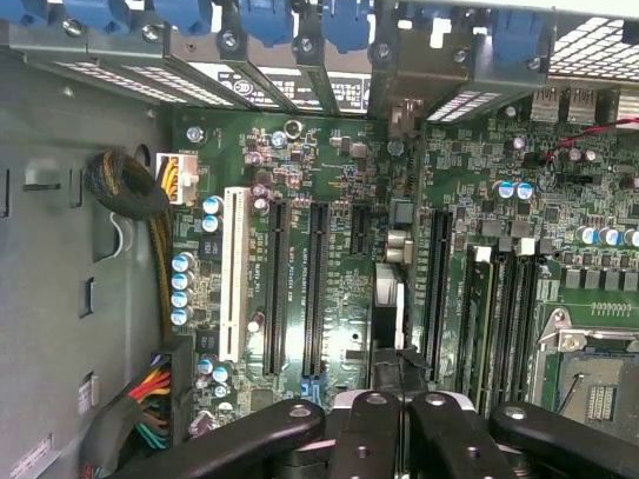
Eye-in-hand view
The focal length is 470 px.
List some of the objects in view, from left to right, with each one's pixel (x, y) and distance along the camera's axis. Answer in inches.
1. multicolored wire bundle: [152, 430], 8.2 in
2. silver blue capacitor: [179, 317], 9.0 in
3. silver blue capacitor: [181, 281], 9.0 in
4. silver blue capacitor: [184, 261], 9.0 in
5. white expansion slot: [237, 200], 8.7 in
6. black memory slot: [277, 274], 9.2 in
7. black memory slot: [319, 212], 9.1 in
8. black expansion slot: [360, 220], 9.2 in
9. black memory slot: [441, 220], 9.2 in
10. silver blue capacitor: [506, 190], 9.0 in
11. blue plastic clip: [516, 33], 4.3 in
12. silver blue capacitor: [525, 191], 9.0 in

